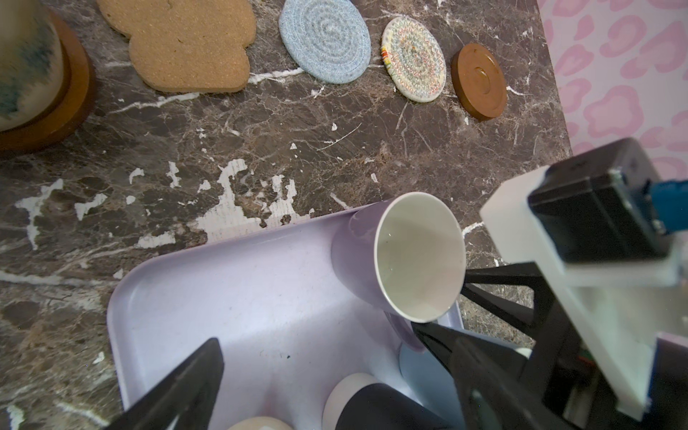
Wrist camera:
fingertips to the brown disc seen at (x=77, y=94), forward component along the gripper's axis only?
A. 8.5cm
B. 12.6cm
B. 12.6cm
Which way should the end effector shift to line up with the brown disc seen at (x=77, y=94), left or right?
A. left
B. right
A. left
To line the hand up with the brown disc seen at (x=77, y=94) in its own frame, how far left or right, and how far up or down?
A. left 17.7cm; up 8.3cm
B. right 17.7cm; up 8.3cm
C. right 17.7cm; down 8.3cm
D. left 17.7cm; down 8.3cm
A. left 17.7cm; up 8.3cm
